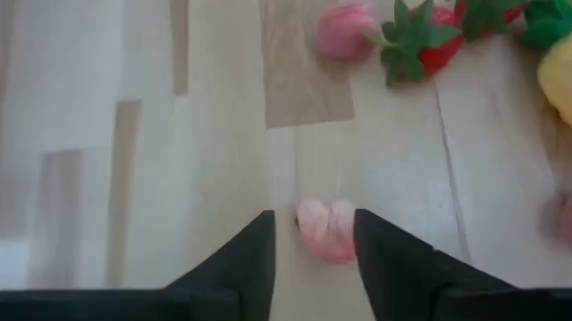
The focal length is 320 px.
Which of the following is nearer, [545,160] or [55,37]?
[545,160]

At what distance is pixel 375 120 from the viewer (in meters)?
0.165

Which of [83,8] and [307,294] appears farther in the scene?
[83,8]

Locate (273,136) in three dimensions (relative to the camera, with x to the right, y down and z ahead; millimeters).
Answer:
(-6, -12, 169)

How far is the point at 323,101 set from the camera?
0.562ft

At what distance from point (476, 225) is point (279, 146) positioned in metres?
0.101

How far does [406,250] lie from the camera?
2.91 inches

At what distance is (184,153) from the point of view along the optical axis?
0.172 m

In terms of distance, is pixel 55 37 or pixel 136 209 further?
pixel 55 37

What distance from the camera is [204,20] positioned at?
19.4cm

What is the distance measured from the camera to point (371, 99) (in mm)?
168

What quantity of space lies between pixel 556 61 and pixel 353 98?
3.45 inches

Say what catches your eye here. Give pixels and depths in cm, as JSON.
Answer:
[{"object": "red strawberry", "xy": [429, 45], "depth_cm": 14.4}, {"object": "pale pink berry", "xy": [327, 230], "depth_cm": 13.4}]

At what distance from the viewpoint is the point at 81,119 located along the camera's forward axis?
0.185 m

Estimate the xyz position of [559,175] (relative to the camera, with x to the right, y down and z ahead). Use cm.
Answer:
(12.8, 0.7, 14.8)

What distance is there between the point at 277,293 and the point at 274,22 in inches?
5.84

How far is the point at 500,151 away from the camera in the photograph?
15.4 cm

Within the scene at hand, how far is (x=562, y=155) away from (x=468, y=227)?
58mm
